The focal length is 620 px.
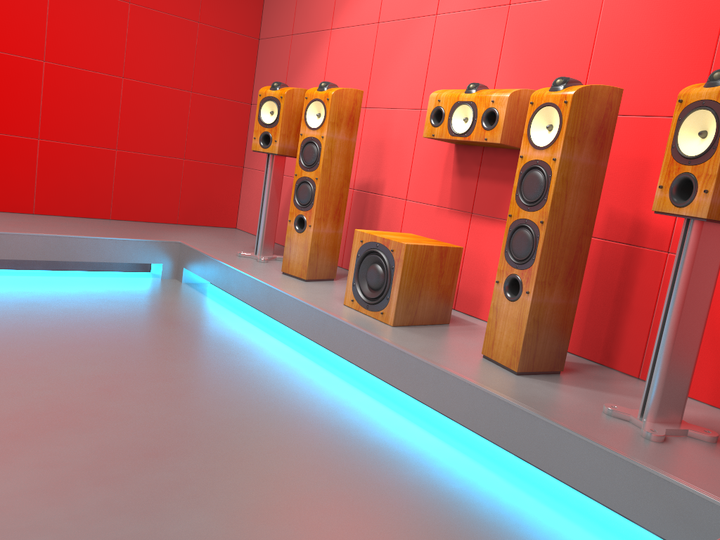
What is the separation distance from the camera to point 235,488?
5.46 ft

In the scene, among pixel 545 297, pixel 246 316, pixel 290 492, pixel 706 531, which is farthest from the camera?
pixel 246 316

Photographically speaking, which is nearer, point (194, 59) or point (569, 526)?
point (569, 526)

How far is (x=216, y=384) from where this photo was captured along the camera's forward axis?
7.78 feet

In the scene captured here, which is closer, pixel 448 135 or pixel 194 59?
pixel 448 135

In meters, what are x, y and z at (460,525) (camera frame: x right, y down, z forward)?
(0.27, 0.68, 1.65)

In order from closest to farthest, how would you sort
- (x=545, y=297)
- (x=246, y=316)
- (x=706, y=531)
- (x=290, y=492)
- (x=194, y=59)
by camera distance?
(x=706, y=531) < (x=290, y=492) < (x=545, y=297) < (x=246, y=316) < (x=194, y=59)

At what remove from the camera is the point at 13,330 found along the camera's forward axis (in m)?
2.61

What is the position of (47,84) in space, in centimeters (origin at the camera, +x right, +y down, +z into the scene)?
(-204, -121, 407)

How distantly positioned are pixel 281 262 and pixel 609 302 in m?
1.98

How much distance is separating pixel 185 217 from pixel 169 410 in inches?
117

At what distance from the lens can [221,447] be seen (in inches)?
74.0

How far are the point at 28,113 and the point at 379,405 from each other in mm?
3158

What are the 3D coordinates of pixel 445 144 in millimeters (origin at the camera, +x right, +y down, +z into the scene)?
(448, -658, 3268)

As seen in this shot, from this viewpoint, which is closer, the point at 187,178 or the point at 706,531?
the point at 706,531

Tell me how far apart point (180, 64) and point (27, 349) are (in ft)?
9.17

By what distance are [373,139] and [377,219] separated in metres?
0.48

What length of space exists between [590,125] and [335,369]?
1440mm

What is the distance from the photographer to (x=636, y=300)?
7.99 ft

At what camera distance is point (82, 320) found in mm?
2888

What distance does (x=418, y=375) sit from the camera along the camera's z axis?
226 cm

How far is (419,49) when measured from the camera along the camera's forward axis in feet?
11.3

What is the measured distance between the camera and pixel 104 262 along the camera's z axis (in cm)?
395
